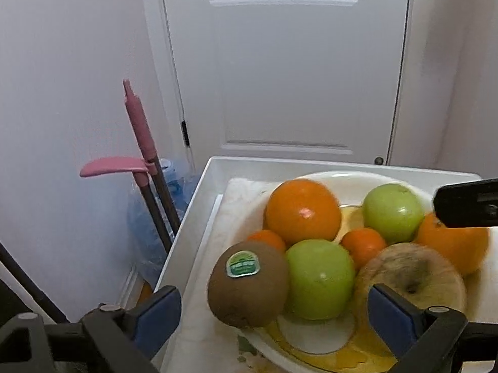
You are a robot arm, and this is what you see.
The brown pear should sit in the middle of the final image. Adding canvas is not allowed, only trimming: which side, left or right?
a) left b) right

a

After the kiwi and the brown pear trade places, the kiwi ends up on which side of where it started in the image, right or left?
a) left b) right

b

